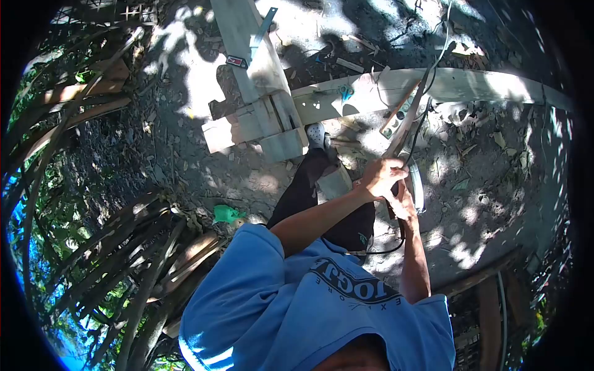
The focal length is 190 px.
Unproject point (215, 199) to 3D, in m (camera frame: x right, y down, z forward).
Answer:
(-0.699, 0.138, 1.599)

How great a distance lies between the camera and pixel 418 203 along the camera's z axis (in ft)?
1.58

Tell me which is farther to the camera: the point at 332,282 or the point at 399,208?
the point at 399,208

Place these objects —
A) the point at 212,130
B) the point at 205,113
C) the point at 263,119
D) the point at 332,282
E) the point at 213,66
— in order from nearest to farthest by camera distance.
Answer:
the point at 332,282 → the point at 263,119 → the point at 212,130 → the point at 213,66 → the point at 205,113

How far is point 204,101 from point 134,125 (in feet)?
3.50

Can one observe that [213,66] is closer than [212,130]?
No

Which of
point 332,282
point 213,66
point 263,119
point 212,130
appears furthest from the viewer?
point 213,66

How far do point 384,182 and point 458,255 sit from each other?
1.75 m

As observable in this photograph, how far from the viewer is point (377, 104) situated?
3.182 feet

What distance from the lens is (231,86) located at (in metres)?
1.12

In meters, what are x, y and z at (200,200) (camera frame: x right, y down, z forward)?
(-0.886, 0.164, 1.661)

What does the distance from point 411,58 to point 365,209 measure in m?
0.93

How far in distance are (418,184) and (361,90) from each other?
478 millimetres

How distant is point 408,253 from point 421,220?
3.611 feet

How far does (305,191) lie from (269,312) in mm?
548

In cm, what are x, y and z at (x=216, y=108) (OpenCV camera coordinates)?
(-55.5, -55.1, 122.1)

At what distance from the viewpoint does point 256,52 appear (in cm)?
60.5

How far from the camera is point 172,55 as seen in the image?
1058mm

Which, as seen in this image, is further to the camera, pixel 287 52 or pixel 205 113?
pixel 205 113

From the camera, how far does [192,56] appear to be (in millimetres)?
1051

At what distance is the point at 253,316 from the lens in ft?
0.51

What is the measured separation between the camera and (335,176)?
43.90 inches

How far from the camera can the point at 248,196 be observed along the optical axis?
58.43 inches
